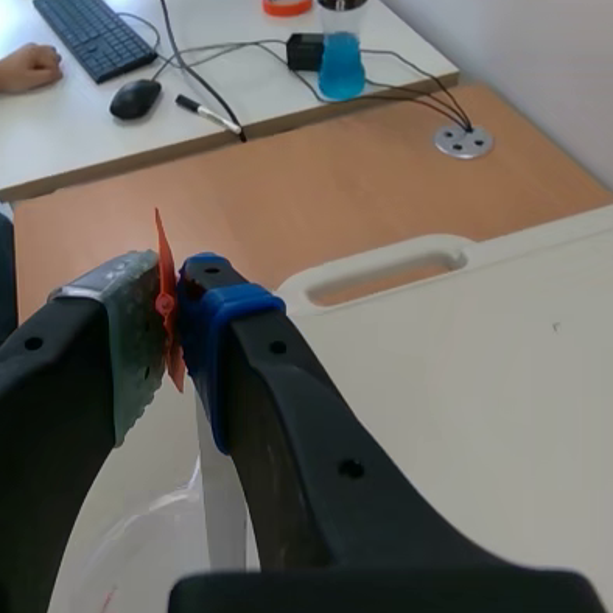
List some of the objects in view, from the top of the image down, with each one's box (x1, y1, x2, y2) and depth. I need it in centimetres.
- black power adapter: [286, 33, 324, 72]; 91.8 cm
- black computer mouse: [109, 79, 162, 120]; 89.8 cm

